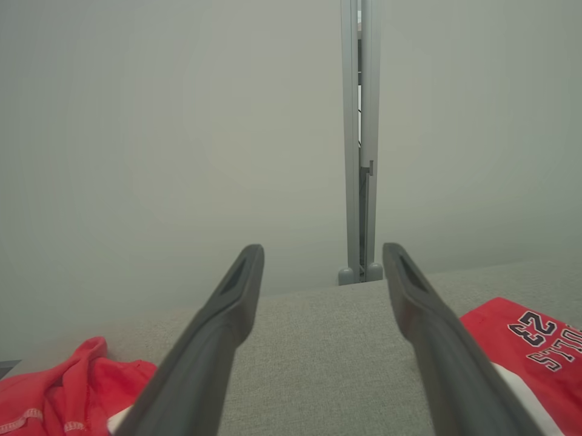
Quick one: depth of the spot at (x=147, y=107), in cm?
Around 59.7 cm.
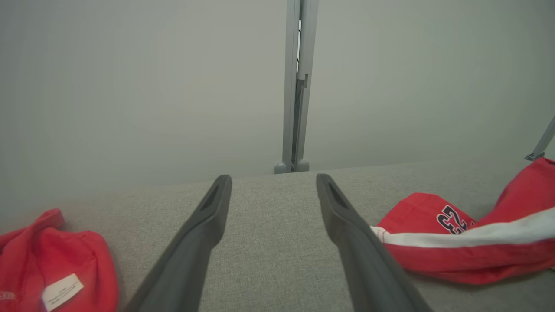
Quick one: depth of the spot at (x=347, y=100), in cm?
Around 61.6 cm.
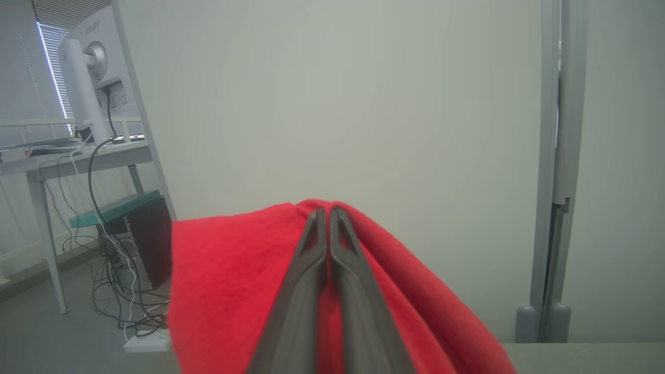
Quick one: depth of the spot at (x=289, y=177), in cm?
Around 63.2 cm.
